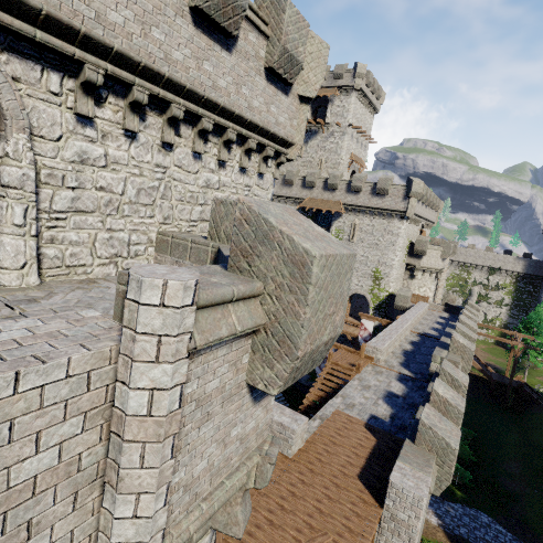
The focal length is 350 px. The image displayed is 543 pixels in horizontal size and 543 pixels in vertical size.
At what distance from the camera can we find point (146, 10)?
21.0ft

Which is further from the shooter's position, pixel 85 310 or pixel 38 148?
pixel 38 148

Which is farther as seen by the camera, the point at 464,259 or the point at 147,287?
the point at 464,259

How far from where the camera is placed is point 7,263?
562 centimetres

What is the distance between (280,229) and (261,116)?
7.28 m

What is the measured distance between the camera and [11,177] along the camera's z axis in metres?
5.38

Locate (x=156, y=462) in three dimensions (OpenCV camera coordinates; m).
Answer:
(-1.02, 1.68, 3.20)

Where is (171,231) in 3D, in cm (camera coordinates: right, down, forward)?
(-250, -103, 868)

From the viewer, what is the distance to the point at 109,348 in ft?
10.3

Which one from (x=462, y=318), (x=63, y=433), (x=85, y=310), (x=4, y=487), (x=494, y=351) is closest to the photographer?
(x=4, y=487)

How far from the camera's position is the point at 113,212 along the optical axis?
725 cm

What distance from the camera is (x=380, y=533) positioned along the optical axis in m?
10.7

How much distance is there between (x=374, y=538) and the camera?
10812mm

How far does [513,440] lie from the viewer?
34.9 metres

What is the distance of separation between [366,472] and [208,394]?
10486 mm

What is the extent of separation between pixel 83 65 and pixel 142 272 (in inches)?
200

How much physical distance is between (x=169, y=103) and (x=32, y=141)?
2979mm

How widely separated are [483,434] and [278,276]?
133 ft

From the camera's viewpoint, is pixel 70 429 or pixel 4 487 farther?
pixel 70 429

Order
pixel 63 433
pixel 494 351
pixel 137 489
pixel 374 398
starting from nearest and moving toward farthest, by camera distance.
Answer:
pixel 63 433 < pixel 137 489 < pixel 374 398 < pixel 494 351

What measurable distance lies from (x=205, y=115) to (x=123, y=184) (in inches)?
108

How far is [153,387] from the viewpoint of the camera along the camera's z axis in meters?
3.06

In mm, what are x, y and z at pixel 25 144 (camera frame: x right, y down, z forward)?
(-3953, -2062, 5448)
